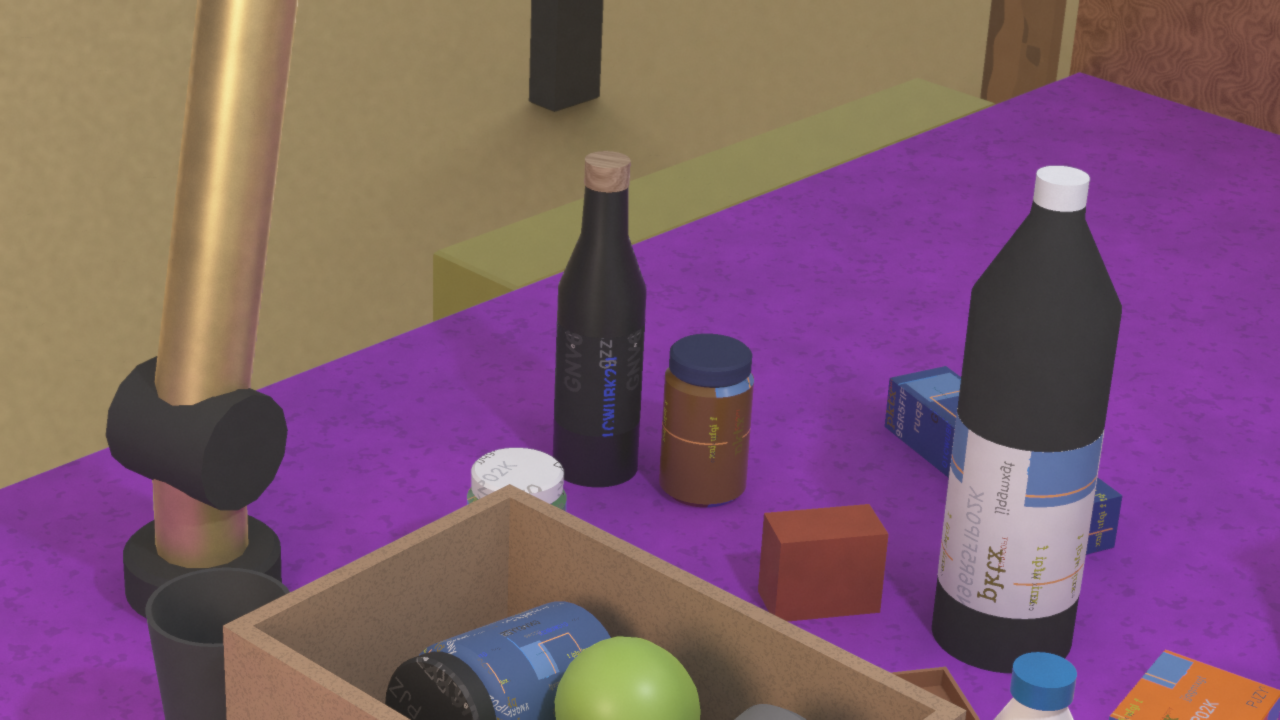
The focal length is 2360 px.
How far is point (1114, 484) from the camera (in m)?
1.666
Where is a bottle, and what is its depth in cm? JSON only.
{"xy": [1028, 436], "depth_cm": 137.4}
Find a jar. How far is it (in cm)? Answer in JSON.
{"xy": [706, 420], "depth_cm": 157.5}
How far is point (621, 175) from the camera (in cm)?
154.5
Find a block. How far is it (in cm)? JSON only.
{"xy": [822, 562], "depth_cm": 147.4}
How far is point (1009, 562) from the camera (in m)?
1.412
